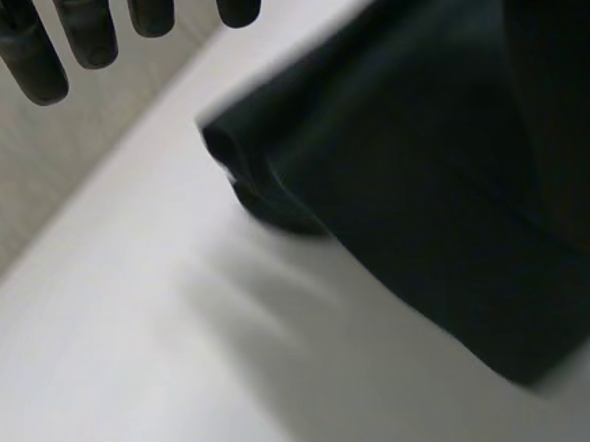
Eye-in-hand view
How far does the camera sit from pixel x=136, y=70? 61.2 cm.
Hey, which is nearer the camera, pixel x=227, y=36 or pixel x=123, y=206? Pixel x=123, y=206.
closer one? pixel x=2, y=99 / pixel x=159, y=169 Pixel x=159, y=169.
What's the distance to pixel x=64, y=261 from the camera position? 48.9 cm.
